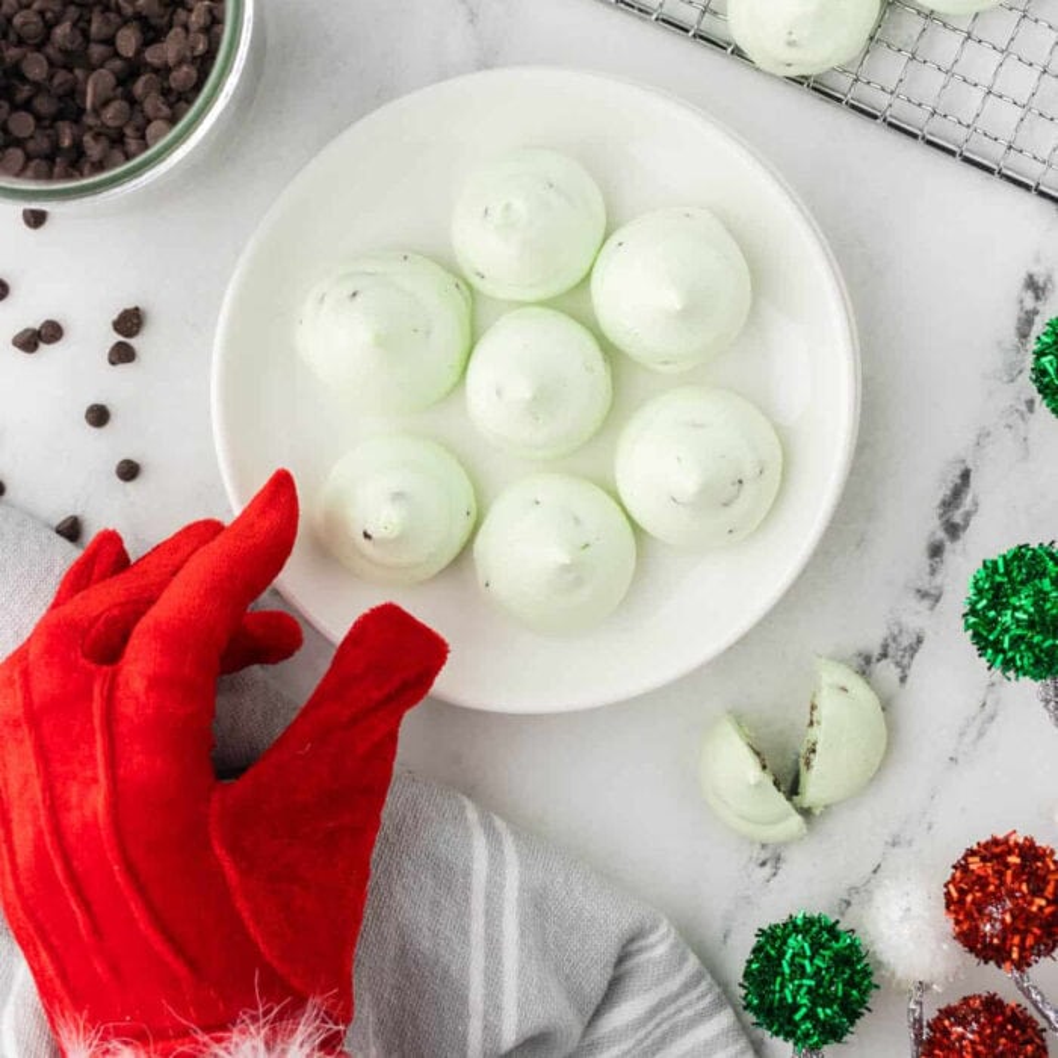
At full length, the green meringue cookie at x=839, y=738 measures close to 4.6cm.
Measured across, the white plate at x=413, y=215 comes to 20.4cm.
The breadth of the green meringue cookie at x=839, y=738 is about 2.6cm.
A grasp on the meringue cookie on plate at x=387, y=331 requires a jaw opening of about 5.4cm.
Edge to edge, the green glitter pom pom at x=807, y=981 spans 4.2cm.
